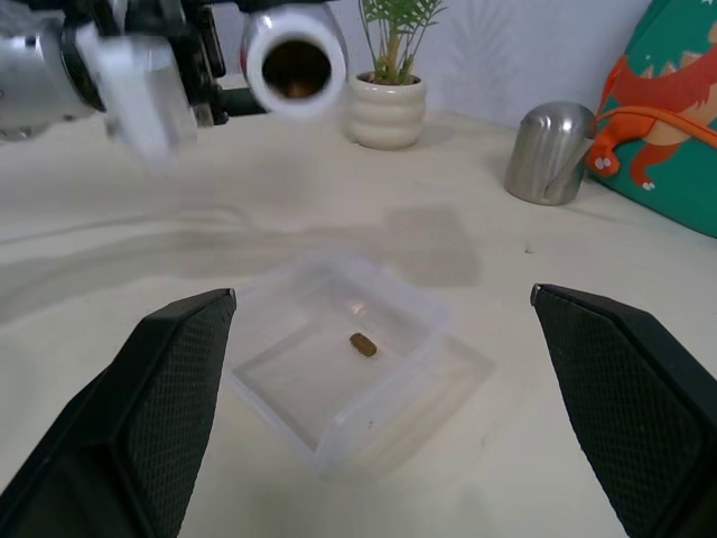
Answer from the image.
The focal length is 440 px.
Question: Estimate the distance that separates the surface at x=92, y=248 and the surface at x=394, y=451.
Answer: roughly 30.4 cm

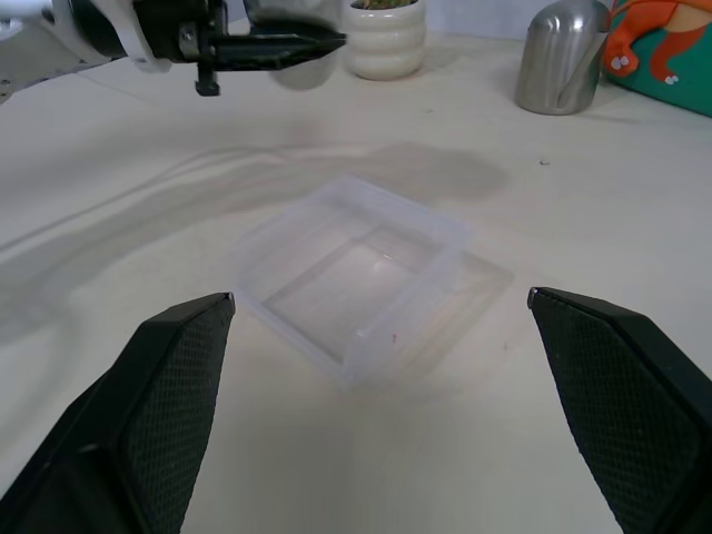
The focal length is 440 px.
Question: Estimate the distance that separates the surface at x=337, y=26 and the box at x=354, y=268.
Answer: roughly 15.2 cm

